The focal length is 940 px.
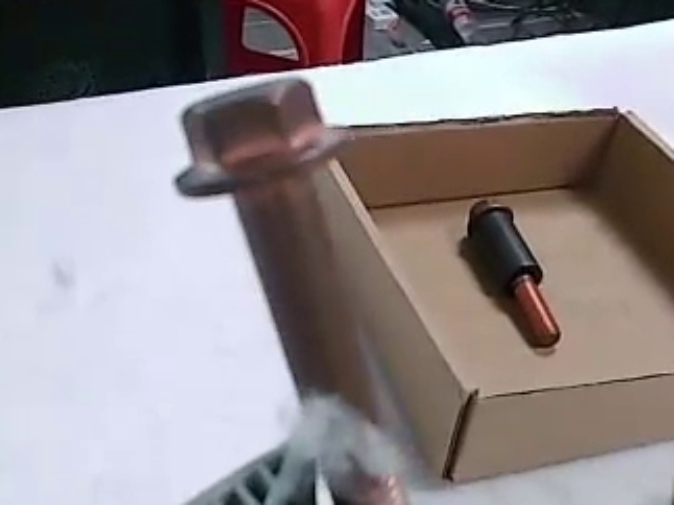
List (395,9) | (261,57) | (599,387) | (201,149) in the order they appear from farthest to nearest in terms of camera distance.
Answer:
(395,9) > (261,57) > (599,387) > (201,149)

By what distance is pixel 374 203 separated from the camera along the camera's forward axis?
41.9 centimetres

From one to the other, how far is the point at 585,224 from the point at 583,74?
0.161 m

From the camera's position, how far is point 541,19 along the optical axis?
2.262 m

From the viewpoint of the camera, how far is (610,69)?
566 millimetres

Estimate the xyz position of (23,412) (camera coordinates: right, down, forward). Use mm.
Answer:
(-104, 53, 317)

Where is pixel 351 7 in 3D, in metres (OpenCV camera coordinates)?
(0.025, -0.407, 1.576)

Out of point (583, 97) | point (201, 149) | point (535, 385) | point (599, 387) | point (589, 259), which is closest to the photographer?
point (201, 149)

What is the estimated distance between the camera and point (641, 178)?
426 mm

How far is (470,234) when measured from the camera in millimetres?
403

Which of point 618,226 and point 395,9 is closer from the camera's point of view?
point 618,226

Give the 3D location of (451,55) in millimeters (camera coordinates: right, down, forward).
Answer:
(68, -117, 558)

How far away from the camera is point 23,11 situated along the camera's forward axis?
2.571ft

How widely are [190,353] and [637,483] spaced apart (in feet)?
0.537

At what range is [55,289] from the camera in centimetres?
36.7

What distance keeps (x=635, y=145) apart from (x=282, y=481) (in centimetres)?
35.5

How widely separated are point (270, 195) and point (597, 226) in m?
0.348

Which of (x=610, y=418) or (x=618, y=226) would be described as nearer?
(x=610, y=418)

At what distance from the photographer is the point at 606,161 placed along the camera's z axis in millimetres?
447

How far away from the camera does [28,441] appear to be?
30.7 cm

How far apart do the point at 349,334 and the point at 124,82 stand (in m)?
0.791

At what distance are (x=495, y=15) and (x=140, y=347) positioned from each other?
2058 millimetres

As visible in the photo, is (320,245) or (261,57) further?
(261,57)
